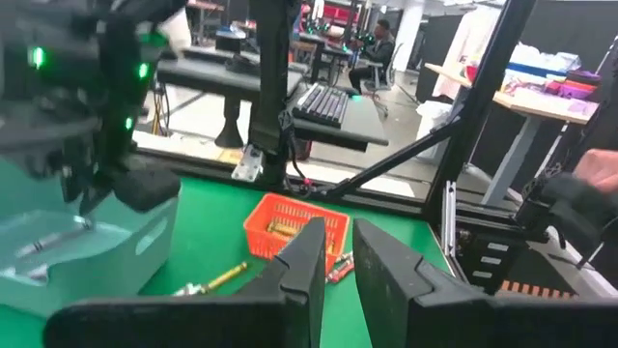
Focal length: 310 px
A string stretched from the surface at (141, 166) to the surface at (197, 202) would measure twenty-eight centimetres.
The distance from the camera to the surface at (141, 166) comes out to thirty-two centimetres.
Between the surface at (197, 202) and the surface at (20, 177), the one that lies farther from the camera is the surface at (197, 202).
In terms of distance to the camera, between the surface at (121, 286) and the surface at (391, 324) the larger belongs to the surface at (121, 286).
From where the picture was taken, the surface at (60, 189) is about forty-seven centimetres away.
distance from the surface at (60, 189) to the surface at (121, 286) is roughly twenty-four centimetres
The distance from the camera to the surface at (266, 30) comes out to forty-nine centimetres.
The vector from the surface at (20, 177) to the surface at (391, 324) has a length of fifty-eight centimetres.
